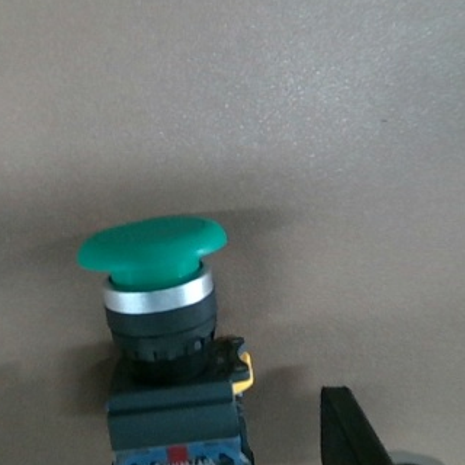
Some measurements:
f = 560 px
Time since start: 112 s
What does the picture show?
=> A green mushroom-style push button with a black body and switch block lies on a plain grey-brown surface.
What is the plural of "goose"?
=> The plural of "goose" is "geese".
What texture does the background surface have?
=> Fine-grained, slightly shiny
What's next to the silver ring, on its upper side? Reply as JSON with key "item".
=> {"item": "green cap"}
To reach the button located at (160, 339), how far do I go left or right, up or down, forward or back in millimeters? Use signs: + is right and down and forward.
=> 3, -26, -19
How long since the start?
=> It has been 112 seconds since the start.
